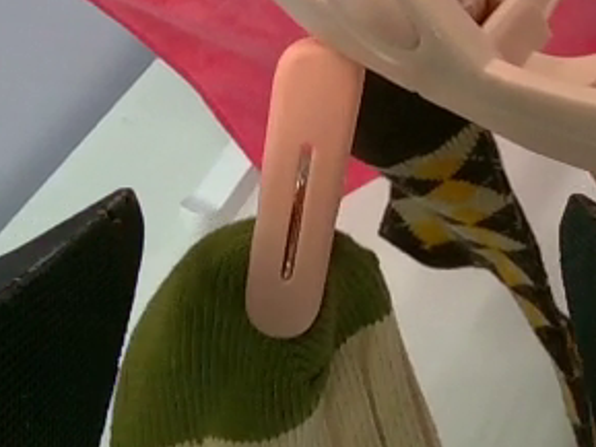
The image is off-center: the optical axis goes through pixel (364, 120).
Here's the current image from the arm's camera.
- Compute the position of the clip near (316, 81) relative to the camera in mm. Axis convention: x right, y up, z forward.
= (-8, 7, 142)
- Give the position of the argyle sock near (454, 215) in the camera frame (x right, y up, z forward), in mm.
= (27, -29, 246)
